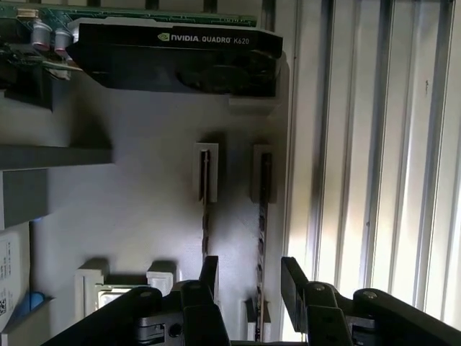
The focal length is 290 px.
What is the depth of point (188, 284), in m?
0.112
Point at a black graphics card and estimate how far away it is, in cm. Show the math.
Pixel: (170, 58)
Edges: (67, 52), (278, 63)
Apparent span = sqrt((278 - 67)**2 + (63 - 52)**2) = 211 px
Real span ~ 9.0 cm
Distance from the camera = focal length * real span / apparent span = 290 * 9.0 / 211 = 12.4 cm
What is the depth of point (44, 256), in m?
0.194
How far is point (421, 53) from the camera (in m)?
0.192
